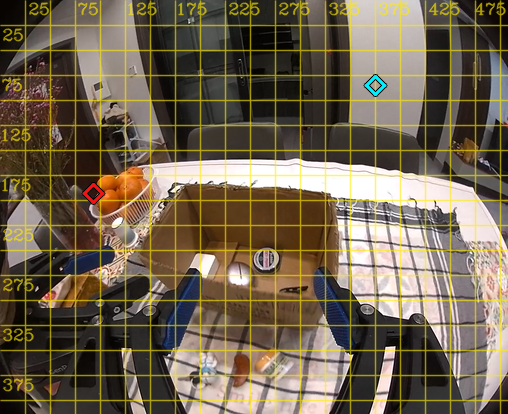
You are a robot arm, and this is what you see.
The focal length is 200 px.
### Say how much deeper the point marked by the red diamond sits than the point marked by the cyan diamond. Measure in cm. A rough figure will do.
That's about 48 centimetres.

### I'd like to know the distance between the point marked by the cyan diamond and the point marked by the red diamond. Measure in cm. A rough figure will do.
Best guess: 249 centimetres.

